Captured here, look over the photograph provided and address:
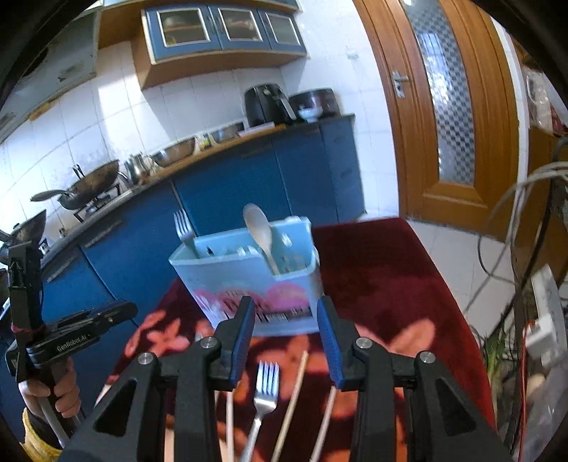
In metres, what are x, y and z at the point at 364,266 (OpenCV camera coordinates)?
(0.143, 0.035, 0.375)

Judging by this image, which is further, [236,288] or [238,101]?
[238,101]

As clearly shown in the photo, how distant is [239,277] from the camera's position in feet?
0.814

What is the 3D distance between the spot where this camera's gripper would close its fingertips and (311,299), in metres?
0.139

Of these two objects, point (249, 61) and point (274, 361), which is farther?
point (249, 61)

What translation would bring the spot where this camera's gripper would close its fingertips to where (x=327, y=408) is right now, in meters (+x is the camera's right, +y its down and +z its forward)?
(0.045, 0.136, 0.053)

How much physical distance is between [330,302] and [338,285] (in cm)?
25.8

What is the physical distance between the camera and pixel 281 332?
29.9 cm

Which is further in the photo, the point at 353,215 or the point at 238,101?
the point at 353,215

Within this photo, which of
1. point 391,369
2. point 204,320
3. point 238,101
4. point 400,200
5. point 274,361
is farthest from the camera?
point 400,200

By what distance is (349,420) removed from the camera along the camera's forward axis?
0.163 m

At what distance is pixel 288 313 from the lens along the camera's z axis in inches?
10.87

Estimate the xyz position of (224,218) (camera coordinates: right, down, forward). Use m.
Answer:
(-0.234, -0.110, 0.822)

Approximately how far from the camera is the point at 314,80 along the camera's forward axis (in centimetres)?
127.2

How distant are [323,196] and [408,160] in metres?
0.655

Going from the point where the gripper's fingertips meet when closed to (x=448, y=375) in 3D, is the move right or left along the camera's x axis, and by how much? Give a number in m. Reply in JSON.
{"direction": "right", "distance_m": 0.058}

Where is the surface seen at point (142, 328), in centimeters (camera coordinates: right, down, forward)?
(-29.5, 17.0, 35.9)

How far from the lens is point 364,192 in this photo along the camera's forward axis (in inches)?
63.00

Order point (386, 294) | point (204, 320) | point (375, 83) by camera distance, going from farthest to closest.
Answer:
point (375, 83) → point (204, 320) → point (386, 294)

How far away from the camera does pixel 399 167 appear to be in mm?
1264

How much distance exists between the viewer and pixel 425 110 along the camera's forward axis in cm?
91.2

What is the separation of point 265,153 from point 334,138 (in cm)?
57.3

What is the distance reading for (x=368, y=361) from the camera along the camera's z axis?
0.216 ft

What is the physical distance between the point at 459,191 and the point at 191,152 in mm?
1535

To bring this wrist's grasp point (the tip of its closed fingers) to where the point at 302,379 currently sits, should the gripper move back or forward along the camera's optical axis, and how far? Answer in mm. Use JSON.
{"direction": "forward", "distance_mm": 96}

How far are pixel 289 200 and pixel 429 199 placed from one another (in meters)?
0.977

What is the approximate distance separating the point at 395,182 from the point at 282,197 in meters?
0.904
